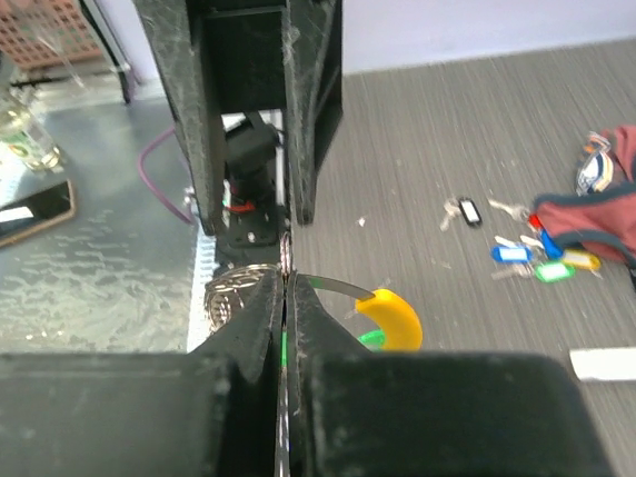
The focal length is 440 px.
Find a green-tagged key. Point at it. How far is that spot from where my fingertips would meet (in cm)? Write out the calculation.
Where the fingertips would meet: pixel (285, 282), depth ≈ 14.9 cm
Green-tagged key: pixel (550, 271), depth ≈ 53.5 cm
Forward = object depth - fingertip depth = 53.5 - 14.9 = 38.6 cm
Right of the fingertips ≈ 32.2 cm
Down from the fingertips ≈ 3.4 cm
Total distance = √(forward² + right² + down²) = √(38.6² + 32.2² + 3.4²) = 50.4 cm
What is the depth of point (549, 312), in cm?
51.3
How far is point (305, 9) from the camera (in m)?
0.151
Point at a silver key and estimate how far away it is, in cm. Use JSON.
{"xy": [518, 212], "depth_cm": 58.9}
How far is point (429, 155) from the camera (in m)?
0.666
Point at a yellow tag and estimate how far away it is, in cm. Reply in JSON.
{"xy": [576, 258], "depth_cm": 53.7}
